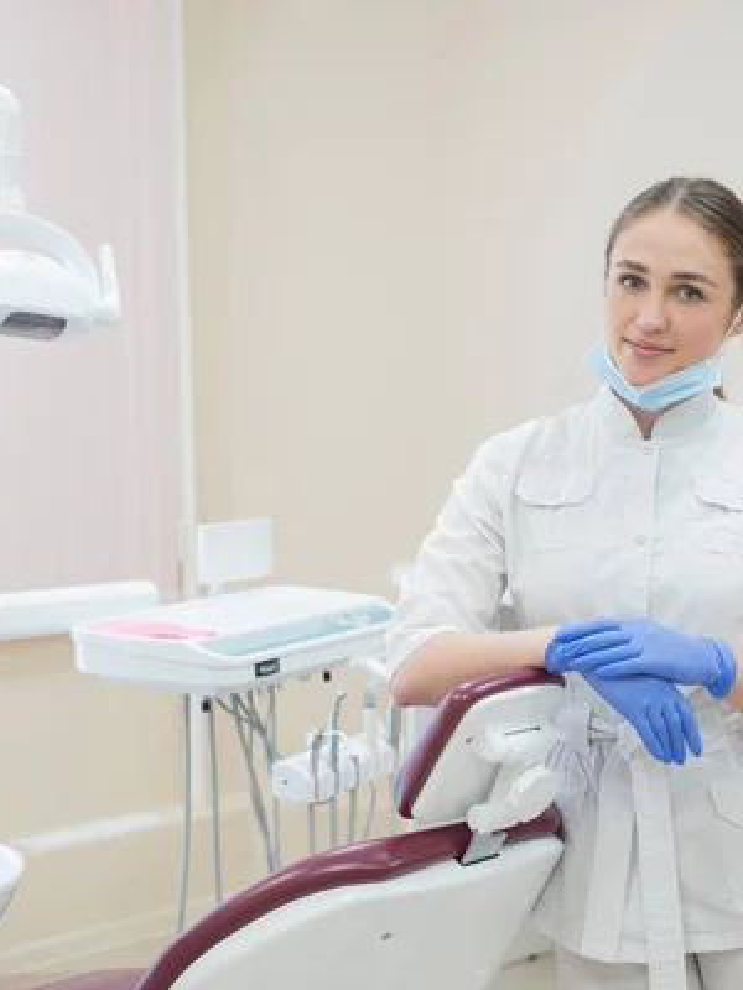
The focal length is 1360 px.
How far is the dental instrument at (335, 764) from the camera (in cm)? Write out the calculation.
Edge pixels: (340, 692), (330, 849)
Actual size ≈ 25.0 cm
Apparent size = √((340 - 330)² + (849 - 692)²) = 157 px
Depth = focal length × actual size / apparent size = 1360 × 25.0 / 157 = 216.6 cm
